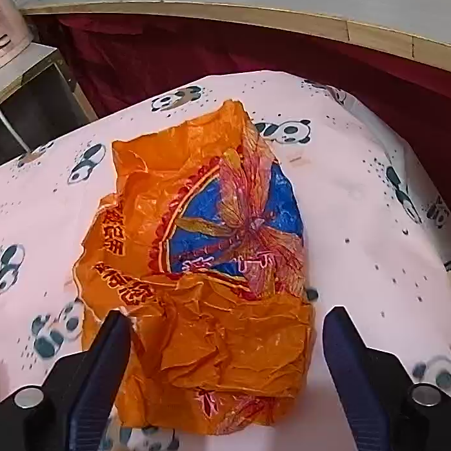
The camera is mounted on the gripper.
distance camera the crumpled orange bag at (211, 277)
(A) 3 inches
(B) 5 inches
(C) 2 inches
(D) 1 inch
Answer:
(B) 5 inches
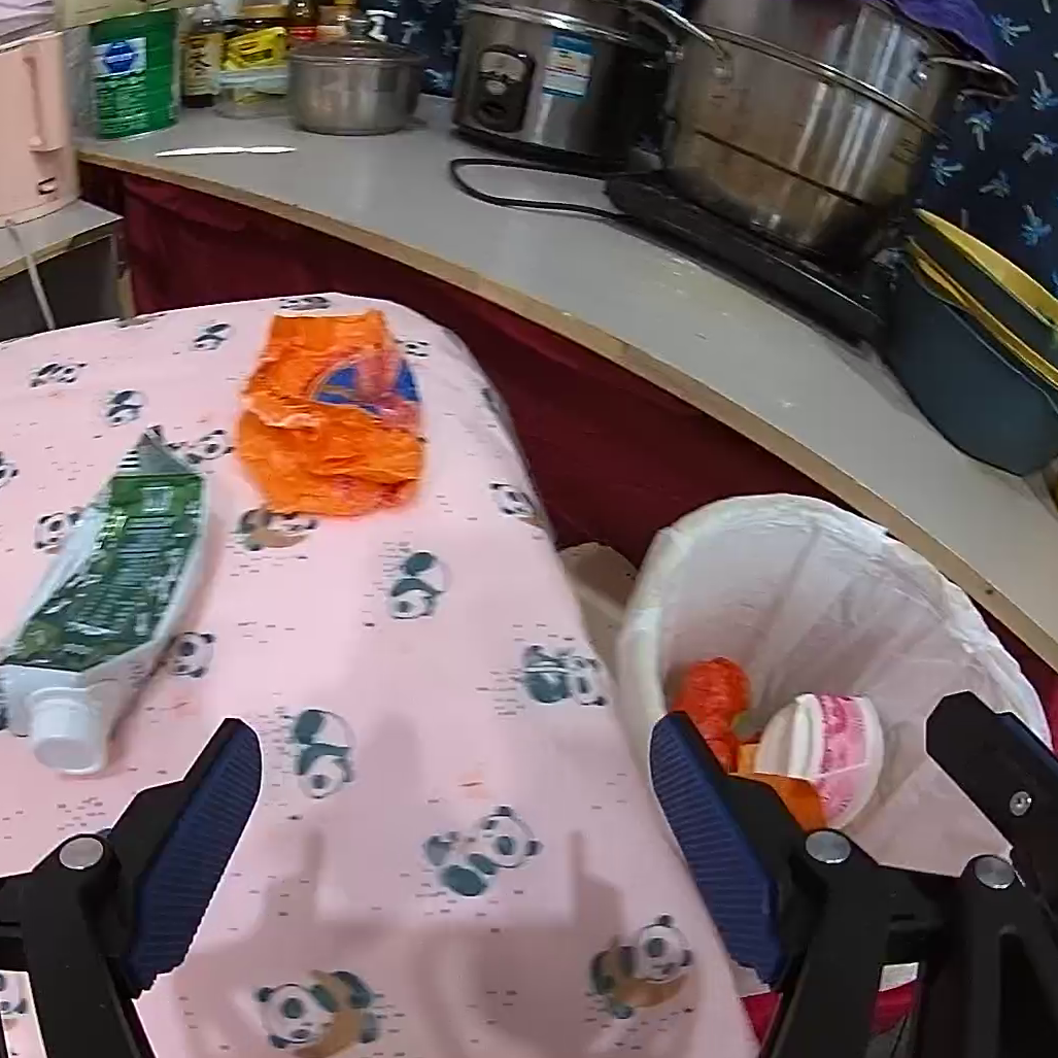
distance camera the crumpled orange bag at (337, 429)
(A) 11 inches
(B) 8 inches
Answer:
(A) 11 inches
